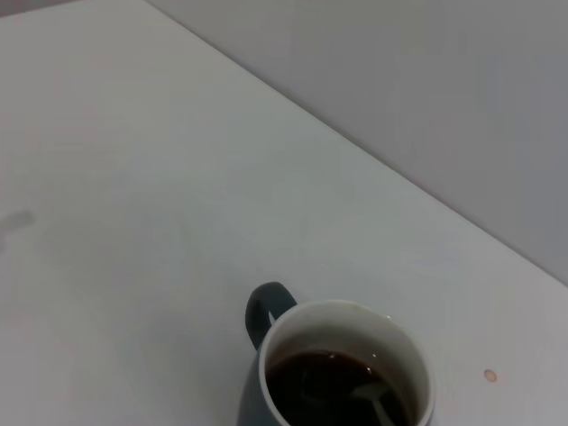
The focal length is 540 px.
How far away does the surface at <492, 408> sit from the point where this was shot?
0.334 m

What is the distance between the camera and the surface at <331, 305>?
0.267 m

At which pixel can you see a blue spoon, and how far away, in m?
Not in view

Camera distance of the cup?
0.278 m

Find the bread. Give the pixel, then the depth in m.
Not in frame

